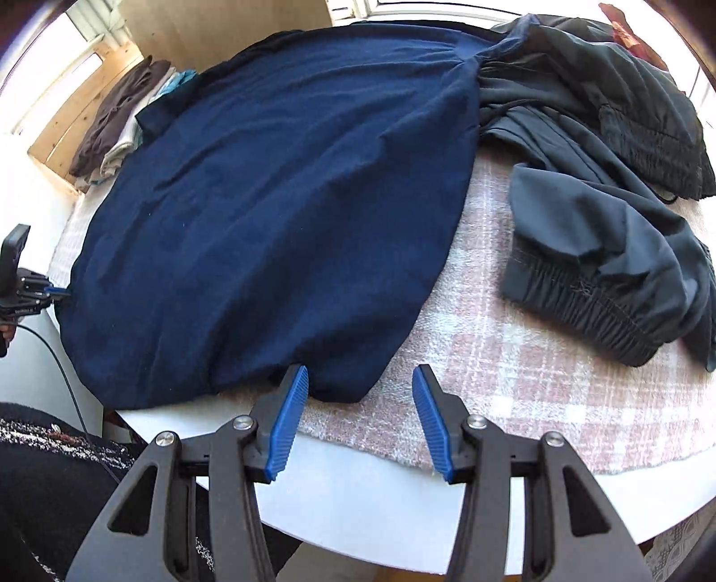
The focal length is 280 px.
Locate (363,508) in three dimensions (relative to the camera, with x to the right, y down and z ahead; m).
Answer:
(0.003, 0.107, 0.110)

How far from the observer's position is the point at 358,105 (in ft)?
0.599

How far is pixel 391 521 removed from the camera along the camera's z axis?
0.339ft

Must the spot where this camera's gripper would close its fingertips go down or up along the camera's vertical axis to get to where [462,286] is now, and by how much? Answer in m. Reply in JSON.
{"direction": "up", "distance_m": 0.042}

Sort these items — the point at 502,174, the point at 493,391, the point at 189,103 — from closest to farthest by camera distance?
the point at 493,391 → the point at 502,174 → the point at 189,103

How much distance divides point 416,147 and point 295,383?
151 mm

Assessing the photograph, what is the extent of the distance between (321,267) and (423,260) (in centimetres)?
5.4

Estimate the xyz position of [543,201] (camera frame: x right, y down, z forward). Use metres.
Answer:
(0.087, -0.045, 0.101)

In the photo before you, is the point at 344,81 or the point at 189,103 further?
the point at 189,103

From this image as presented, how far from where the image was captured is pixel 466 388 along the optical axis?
116 millimetres

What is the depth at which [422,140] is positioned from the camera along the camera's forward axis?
152 mm

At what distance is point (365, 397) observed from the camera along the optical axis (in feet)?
0.433

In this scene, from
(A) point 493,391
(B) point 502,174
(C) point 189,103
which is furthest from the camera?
(C) point 189,103

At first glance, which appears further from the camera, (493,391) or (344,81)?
(344,81)

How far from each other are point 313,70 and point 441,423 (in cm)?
34.1

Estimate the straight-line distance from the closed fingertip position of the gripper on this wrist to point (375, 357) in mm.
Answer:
11

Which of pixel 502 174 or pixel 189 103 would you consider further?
pixel 189 103

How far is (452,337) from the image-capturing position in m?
0.128

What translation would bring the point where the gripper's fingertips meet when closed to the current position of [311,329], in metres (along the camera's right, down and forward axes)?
(-0.023, -0.021, 0.000)

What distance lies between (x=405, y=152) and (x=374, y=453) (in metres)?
0.171

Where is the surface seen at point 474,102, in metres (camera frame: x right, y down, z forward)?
(0.089, -0.148, 0.156)

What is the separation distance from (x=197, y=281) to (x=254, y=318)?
0.186 feet

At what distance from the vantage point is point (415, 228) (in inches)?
5.70

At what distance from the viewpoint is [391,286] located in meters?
0.133

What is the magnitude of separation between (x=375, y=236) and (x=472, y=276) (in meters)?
0.056

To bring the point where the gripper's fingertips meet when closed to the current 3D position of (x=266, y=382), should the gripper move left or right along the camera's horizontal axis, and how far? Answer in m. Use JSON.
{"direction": "left", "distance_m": 0.052}

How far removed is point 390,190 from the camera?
0.150m
